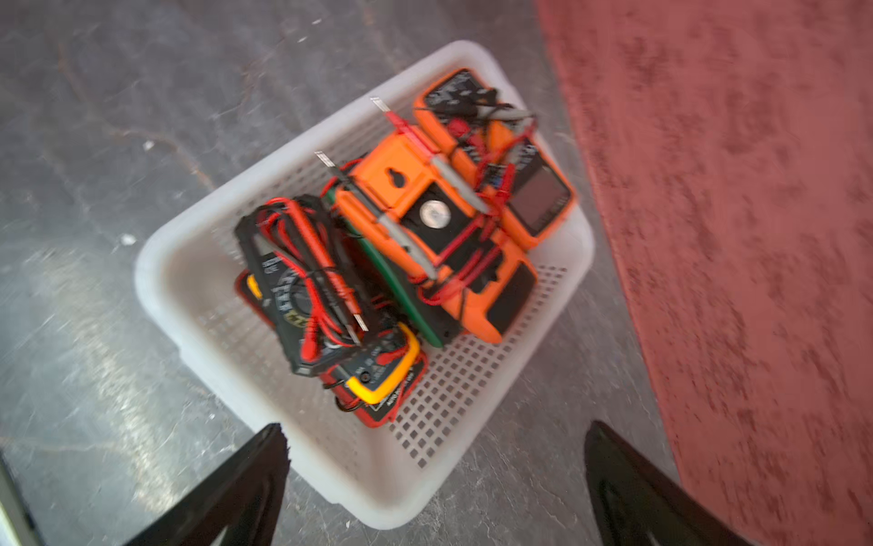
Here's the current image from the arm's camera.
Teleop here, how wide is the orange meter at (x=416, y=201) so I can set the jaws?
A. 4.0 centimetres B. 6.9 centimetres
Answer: B
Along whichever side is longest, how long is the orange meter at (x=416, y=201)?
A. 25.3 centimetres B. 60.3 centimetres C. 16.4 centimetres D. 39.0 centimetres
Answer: C
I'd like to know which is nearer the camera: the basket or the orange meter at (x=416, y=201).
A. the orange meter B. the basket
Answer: A
